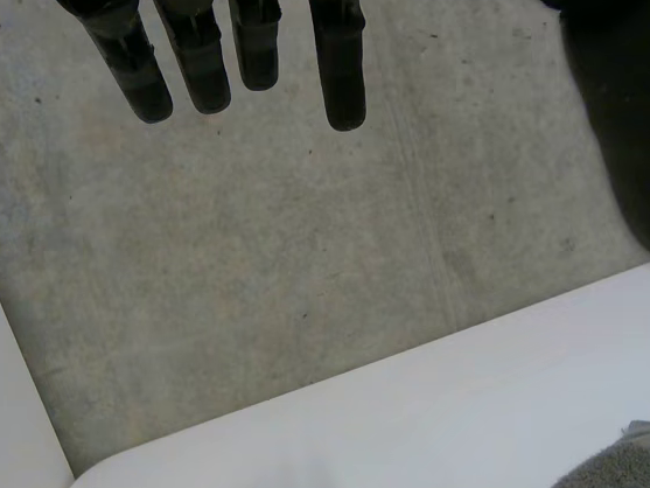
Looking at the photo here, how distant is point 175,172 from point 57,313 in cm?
24.0

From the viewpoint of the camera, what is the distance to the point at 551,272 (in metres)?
0.70

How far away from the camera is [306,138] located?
624 mm

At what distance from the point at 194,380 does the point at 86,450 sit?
16.9 cm

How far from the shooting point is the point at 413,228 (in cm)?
66.1

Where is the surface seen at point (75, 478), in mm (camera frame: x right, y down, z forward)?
(-332, 312, 626)

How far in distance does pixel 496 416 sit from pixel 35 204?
0.60m

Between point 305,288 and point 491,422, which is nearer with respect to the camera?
point 491,422

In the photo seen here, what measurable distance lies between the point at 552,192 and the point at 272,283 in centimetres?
44.4

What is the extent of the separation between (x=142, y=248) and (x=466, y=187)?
0.46 metres

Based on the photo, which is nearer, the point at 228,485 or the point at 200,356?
the point at 228,485

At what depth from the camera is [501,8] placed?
63.6 centimetres

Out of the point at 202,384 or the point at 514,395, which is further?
the point at 202,384

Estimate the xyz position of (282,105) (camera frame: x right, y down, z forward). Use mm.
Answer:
(-56, -186, 614)

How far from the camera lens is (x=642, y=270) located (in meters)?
0.70

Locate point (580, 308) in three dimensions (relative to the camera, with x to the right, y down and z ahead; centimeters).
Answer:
(36.6, 9.3, 63.9)

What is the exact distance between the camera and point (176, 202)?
61.2 centimetres

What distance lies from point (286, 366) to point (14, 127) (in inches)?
18.32

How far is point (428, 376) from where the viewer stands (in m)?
0.59

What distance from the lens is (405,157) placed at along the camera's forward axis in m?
0.65

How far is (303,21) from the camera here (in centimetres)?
60.4
